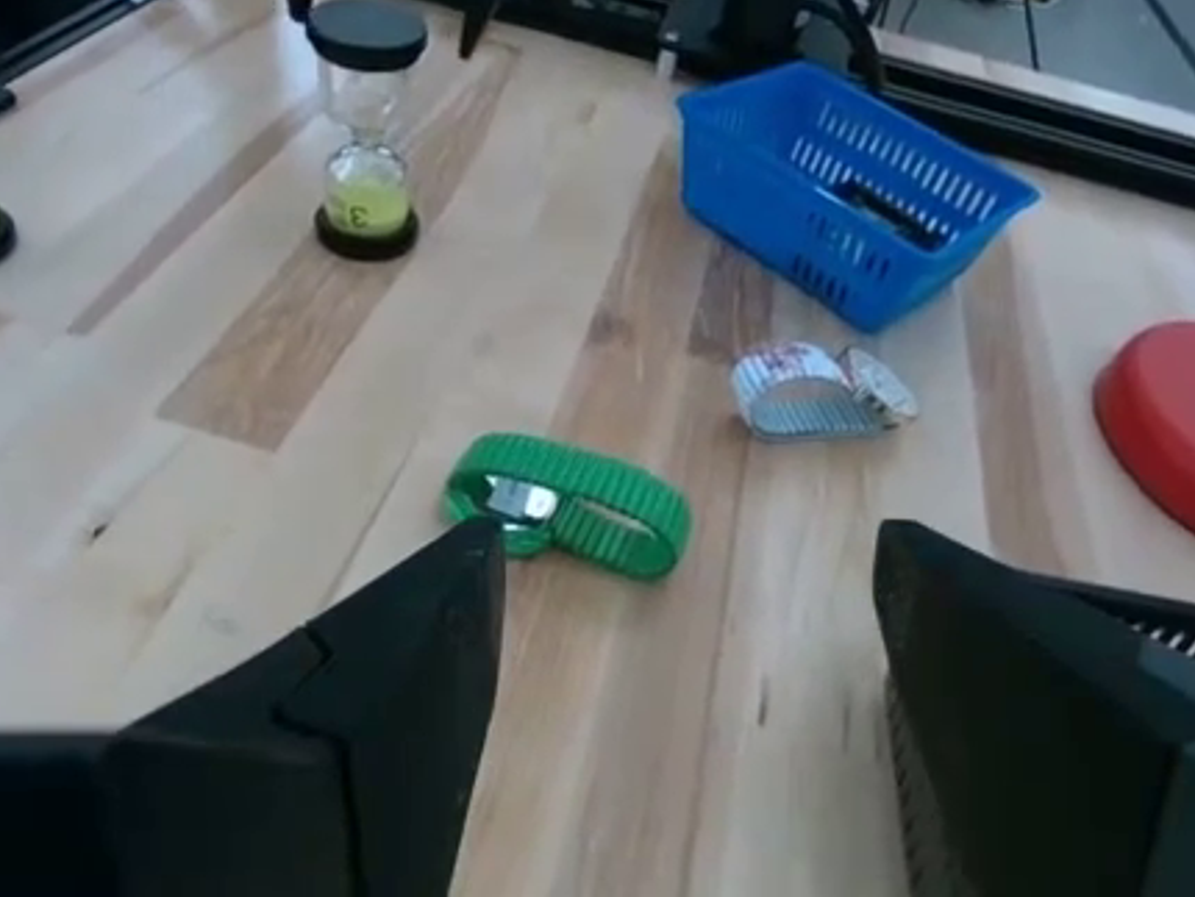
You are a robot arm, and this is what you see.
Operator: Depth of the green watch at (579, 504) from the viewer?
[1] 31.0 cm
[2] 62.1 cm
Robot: [1]
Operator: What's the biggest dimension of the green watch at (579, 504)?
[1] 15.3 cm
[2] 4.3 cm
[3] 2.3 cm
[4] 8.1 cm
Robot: [4]
